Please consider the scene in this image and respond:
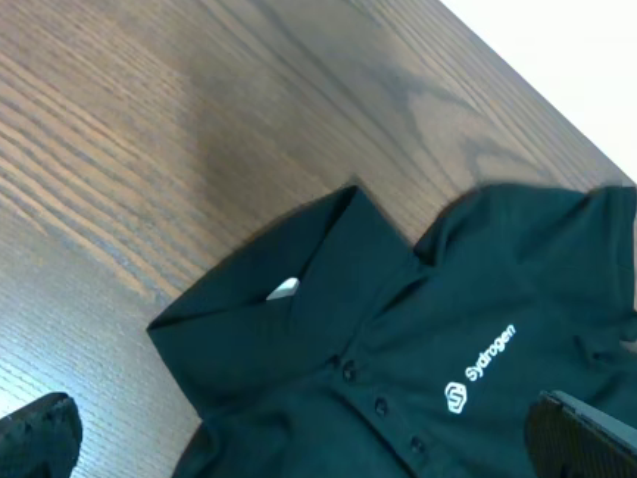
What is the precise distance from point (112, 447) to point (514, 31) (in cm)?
44.7

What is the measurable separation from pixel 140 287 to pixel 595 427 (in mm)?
286

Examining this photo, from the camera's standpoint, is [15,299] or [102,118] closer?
[15,299]

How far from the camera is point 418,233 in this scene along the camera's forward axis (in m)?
0.396

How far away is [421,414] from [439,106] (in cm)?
25.7

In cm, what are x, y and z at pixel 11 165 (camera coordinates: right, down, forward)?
(-19.4, -4.6, 29.4)

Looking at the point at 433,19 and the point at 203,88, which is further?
the point at 433,19

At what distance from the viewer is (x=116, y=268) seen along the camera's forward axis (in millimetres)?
309

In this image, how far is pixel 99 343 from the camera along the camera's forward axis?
11.80 inches

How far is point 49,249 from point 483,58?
39.1 cm

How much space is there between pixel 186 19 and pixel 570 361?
43.1 centimetres

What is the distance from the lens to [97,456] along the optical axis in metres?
0.292

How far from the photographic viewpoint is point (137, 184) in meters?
0.320

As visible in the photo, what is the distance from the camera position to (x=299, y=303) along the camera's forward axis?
13.67 inches

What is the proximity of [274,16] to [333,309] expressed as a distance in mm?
230

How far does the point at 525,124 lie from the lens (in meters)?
0.451

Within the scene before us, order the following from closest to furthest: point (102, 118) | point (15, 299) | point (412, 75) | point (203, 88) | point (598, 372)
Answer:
1. point (15, 299)
2. point (102, 118)
3. point (203, 88)
4. point (412, 75)
5. point (598, 372)

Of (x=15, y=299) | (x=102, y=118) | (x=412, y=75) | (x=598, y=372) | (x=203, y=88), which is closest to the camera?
(x=15, y=299)

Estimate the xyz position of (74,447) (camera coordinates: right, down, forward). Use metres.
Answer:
(-0.049, 0.042, 0.093)

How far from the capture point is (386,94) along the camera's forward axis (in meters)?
0.400

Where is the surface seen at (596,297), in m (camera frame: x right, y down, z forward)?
(0.260, 0.055, 0.450)

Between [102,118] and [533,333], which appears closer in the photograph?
[102,118]

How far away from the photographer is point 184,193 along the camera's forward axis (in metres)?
0.331
